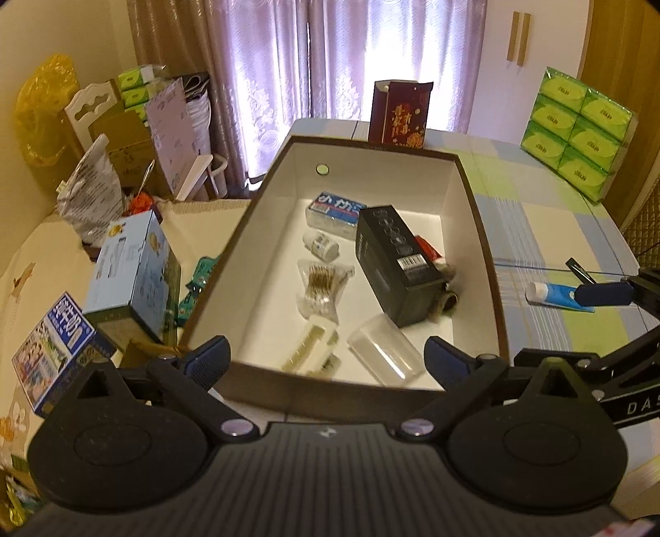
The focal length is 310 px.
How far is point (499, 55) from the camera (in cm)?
87.1
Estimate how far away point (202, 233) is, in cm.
81.2
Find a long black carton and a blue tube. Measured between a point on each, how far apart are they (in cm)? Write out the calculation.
Long black carton: pixel (396, 264), depth: about 29.0 cm
Blue tube: pixel (557, 294), depth: about 33.3 cm
Gap in the image plane: about 25.0 cm
Depth gap = 33.3 - 29.0 = 4.3 cm
Straight-line distance = sqrt(gap in the image plane^2 + depth gap^2) = sqrt(25.0^2 + 4.3^2) = 25.4 cm
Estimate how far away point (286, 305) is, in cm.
35.1
